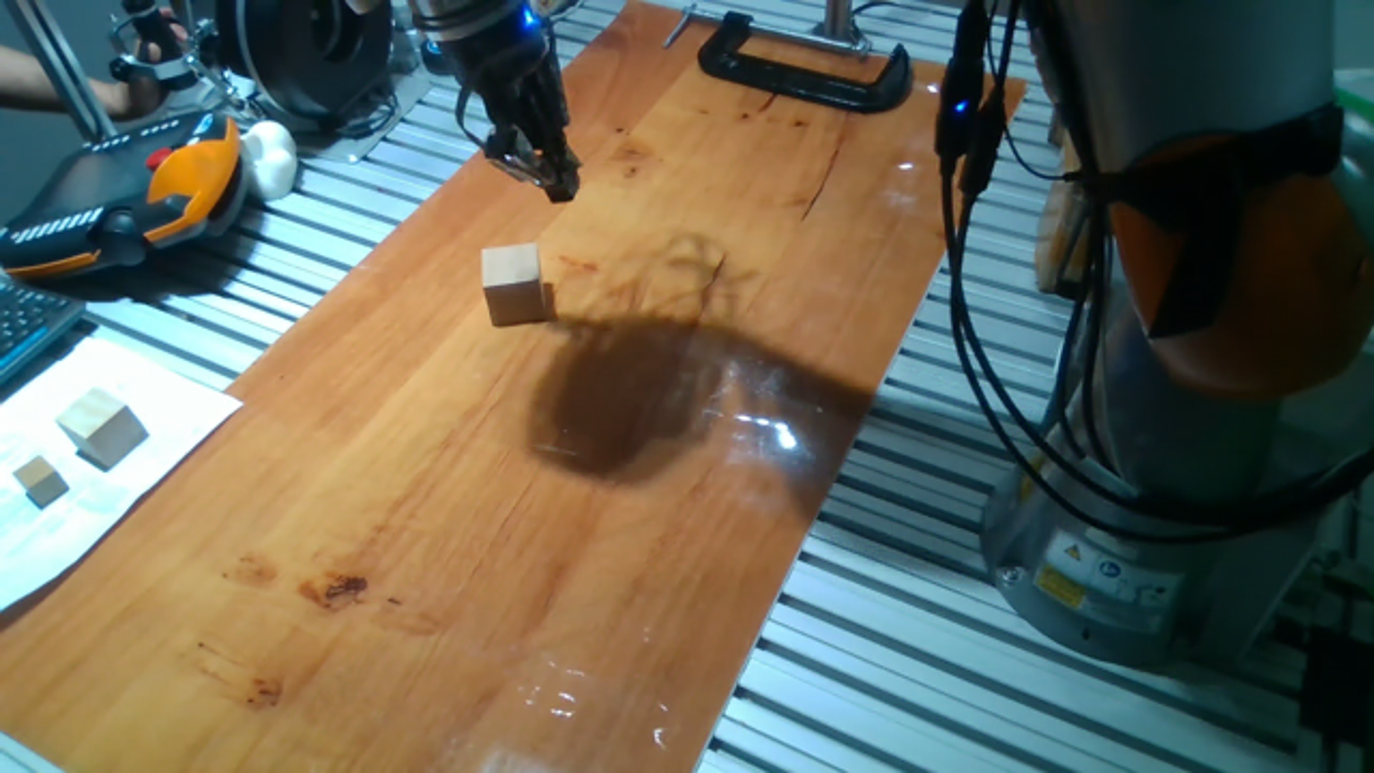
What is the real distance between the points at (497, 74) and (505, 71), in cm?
0.6
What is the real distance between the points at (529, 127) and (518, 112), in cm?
1.8
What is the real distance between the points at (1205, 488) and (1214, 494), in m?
0.007
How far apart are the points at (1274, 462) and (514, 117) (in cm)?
58.8
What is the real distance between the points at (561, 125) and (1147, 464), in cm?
52.3
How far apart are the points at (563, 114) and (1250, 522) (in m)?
0.602
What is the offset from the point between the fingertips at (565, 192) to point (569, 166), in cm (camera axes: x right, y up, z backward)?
0.5, 1.9, 1.4
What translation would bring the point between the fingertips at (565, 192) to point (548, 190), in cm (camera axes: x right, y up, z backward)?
-1.1, -0.3, 2.4
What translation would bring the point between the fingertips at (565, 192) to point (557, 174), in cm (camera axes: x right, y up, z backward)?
-0.4, 0.8, 3.0
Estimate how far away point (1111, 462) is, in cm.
66.9
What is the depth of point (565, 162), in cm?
83.6
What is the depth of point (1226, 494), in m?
0.648
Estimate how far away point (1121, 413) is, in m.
0.671
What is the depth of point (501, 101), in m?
0.744
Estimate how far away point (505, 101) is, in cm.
74.6
